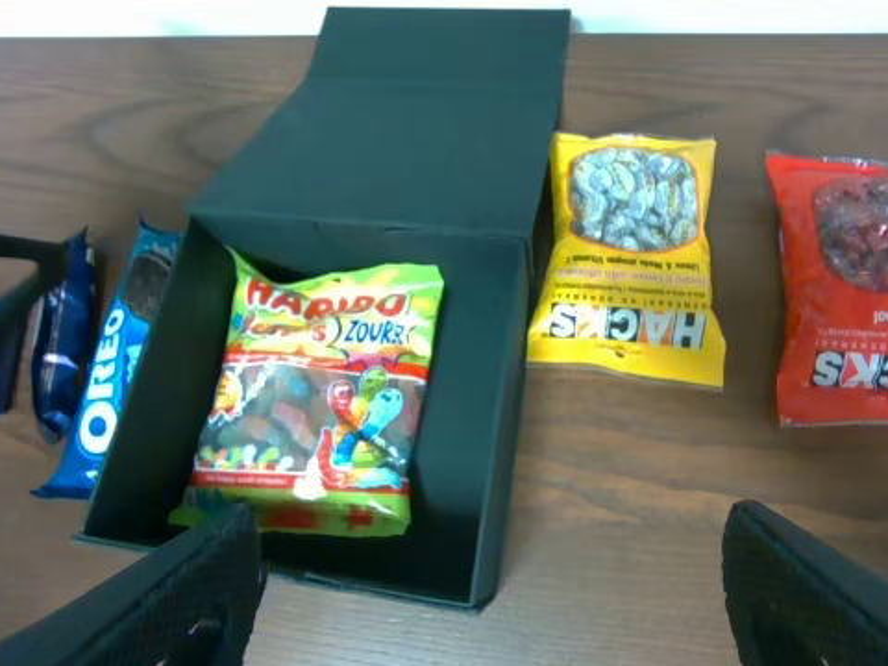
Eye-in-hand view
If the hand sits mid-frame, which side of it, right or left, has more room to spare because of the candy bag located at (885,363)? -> Left
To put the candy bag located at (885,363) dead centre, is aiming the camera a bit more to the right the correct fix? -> Yes
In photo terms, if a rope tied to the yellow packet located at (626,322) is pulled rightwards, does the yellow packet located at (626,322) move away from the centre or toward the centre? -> Away from the centre
